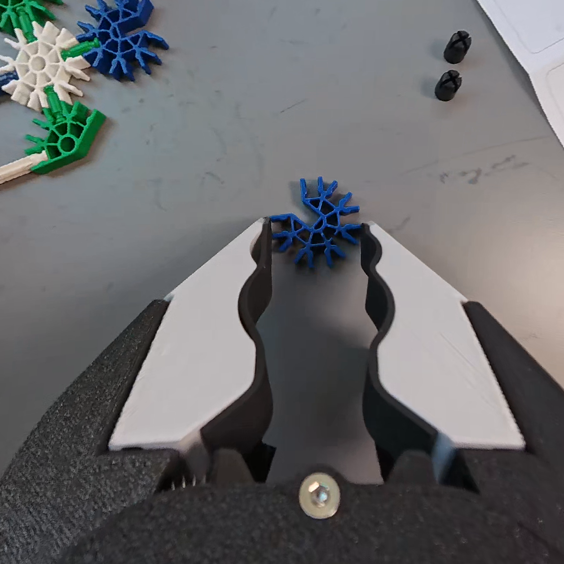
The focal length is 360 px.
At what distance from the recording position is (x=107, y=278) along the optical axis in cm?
16.8

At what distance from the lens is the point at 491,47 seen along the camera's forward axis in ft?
0.47

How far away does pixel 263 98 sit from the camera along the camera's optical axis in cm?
15.7

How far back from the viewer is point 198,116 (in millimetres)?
161

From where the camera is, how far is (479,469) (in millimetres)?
58

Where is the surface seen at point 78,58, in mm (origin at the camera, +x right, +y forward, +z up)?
(-86, 161, 97)

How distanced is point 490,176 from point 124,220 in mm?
160

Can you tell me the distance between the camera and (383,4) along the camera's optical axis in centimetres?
14.8

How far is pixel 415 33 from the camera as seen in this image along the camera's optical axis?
146 mm

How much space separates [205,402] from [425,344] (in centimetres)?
4.8

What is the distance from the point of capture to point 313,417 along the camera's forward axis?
156 mm

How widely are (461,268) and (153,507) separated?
0.14 meters

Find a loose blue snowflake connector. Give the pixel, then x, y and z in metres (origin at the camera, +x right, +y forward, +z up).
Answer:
[319,229], at (0.017, 0.148, 0.022)

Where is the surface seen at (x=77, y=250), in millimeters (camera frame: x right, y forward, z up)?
(-89, 170, 15)
